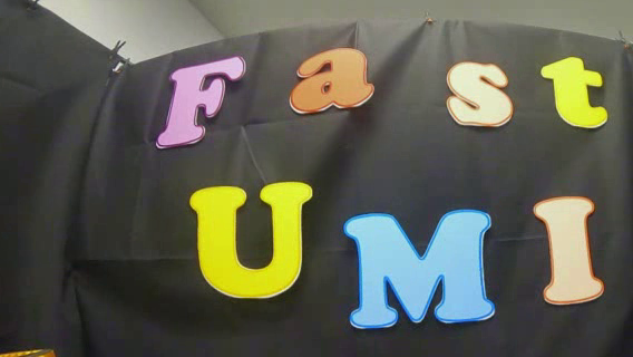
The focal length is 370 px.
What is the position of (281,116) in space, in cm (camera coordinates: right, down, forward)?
(-10.3, -19.2, 97.2)

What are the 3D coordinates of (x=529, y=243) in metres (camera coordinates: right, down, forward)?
(0.497, 0.163, 0.718)

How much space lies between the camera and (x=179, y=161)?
0.996 meters

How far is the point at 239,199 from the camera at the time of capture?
35.73 inches

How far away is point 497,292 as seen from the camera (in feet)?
2.295

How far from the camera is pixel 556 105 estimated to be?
830mm

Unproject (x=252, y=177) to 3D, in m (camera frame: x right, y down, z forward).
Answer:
(-0.167, -0.006, 0.923)

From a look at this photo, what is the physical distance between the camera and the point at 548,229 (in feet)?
2.347

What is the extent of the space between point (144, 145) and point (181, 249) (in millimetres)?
393

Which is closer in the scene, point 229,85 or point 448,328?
point 448,328

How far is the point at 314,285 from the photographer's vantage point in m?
0.805

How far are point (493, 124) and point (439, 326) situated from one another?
596 mm

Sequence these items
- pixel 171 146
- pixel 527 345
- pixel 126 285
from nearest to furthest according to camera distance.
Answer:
pixel 527 345 → pixel 126 285 → pixel 171 146

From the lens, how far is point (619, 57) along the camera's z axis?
0.853 metres

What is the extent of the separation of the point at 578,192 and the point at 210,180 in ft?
3.191

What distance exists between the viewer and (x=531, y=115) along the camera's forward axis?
0.833 metres

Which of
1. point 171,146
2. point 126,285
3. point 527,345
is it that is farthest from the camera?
point 171,146

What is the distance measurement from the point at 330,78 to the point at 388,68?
0.162 metres

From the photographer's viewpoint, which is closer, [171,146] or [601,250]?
[601,250]

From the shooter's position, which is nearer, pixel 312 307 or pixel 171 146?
pixel 312 307

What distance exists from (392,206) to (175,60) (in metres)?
0.958

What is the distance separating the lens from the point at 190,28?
215.5 cm

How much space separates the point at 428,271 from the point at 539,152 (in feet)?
1.506
